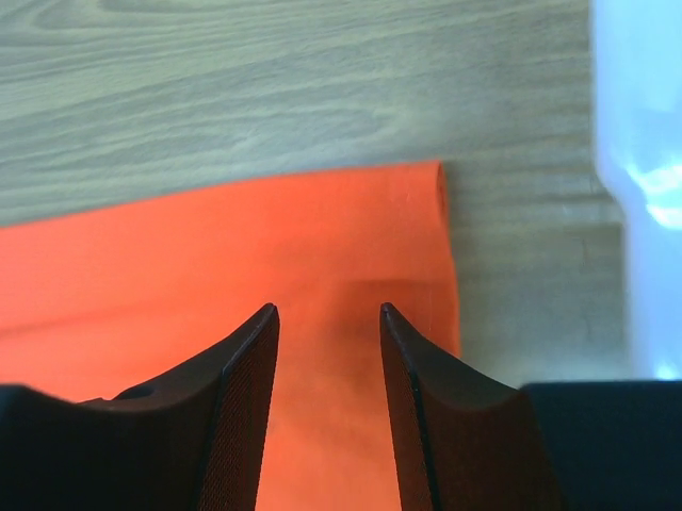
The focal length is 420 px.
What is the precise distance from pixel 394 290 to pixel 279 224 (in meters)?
0.058

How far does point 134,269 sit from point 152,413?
7.09 inches

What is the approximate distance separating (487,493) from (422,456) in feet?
0.074

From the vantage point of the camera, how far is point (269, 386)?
12.9 cm

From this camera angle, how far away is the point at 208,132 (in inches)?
7.52

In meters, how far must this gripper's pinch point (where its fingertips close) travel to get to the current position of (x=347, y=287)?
0.032

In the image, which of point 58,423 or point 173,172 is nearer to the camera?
point 58,423

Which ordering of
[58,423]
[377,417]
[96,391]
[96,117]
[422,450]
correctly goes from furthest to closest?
[96,391], [96,117], [377,417], [422,450], [58,423]

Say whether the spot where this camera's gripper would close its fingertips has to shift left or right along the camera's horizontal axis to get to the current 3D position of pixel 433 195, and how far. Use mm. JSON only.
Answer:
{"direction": "right", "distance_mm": 41}

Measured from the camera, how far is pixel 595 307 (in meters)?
0.152

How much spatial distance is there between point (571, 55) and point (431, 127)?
0.173 ft

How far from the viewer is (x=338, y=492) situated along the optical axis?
0.194m

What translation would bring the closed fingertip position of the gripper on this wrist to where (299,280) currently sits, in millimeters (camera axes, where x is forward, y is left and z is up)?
(37, 13, 10)

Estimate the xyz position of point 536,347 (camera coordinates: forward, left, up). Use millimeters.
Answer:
(160, -74, -35)

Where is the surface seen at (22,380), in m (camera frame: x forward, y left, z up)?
(0.250, 0.195, -0.074)

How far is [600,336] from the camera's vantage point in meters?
0.153

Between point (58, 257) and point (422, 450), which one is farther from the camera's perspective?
point (58, 257)

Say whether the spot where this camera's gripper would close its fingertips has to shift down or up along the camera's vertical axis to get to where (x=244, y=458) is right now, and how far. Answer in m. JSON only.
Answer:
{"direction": "down", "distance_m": 0.028}

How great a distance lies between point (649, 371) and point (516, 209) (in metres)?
0.075

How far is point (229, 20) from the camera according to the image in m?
0.181

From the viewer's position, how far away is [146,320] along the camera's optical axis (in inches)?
8.49

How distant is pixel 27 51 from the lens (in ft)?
0.713

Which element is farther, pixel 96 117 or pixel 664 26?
pixel 96 117

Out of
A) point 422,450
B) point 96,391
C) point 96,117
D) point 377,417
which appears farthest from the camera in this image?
point 96,391

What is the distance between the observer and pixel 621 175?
0.471 feet

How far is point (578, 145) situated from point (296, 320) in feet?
0.432

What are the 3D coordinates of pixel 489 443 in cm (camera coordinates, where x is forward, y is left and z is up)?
(4.6, -1.6, -2.1)
